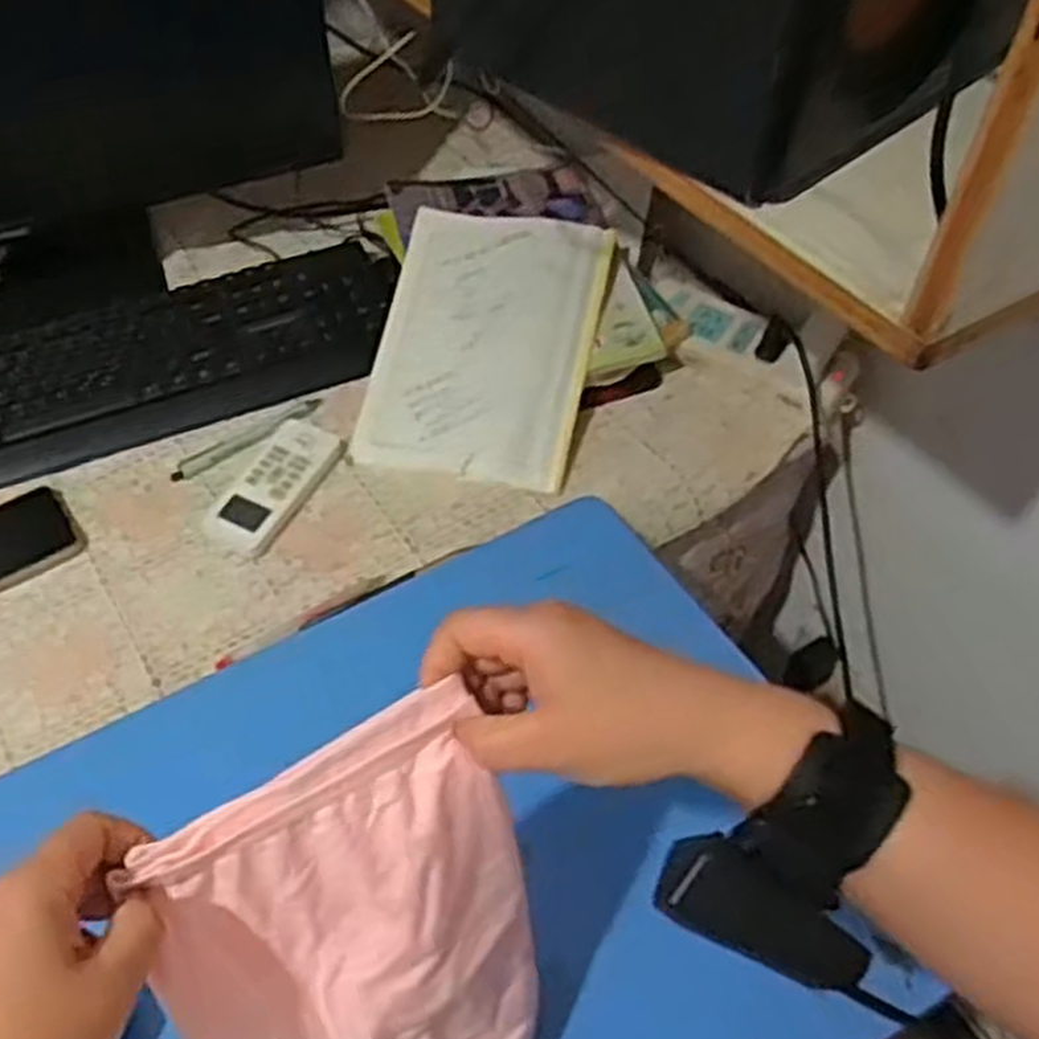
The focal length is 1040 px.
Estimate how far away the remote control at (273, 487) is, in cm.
83.8
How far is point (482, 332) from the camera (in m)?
0.880
